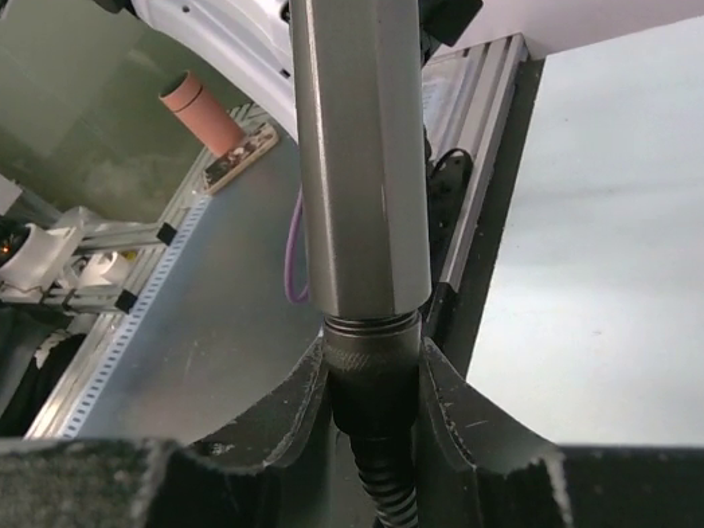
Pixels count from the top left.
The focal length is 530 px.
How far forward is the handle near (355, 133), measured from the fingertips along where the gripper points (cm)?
0.6 cm.

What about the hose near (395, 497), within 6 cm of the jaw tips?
yes

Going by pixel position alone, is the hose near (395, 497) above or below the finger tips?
Below.

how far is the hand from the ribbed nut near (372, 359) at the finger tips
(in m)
roughly 0.034 m

